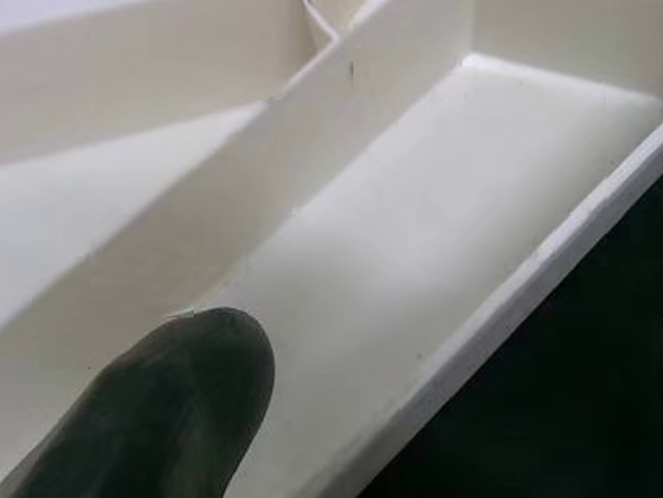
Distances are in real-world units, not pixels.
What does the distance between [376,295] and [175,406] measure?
92mm

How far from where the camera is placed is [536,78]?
19.1 cm

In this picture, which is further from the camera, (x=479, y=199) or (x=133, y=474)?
(x=479, y=199)

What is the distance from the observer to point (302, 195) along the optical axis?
176 millimetres

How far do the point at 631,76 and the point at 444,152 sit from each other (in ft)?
0.184

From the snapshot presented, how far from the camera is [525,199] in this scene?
16.7 cm

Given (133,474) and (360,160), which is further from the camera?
(360,160)

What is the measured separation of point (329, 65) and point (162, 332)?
0.097 meters

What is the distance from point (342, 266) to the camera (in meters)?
0.166

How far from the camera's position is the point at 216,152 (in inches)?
5.85

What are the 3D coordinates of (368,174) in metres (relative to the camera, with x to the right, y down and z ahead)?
(0.010, -0.020, 0.181)

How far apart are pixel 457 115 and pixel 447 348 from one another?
0.102m

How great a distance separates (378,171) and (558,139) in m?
0.050

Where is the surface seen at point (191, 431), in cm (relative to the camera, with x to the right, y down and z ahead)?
(-1.5, 2.0, 7.3)

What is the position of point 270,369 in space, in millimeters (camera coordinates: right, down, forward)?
(-9, 18, 98)

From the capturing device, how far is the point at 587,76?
0.185 metres

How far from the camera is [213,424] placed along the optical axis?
78 millimetres

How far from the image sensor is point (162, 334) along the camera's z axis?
8.5 cm

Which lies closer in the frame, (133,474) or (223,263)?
(133,474)

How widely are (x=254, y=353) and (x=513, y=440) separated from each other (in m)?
0.066

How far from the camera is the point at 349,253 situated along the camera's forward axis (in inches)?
6.62
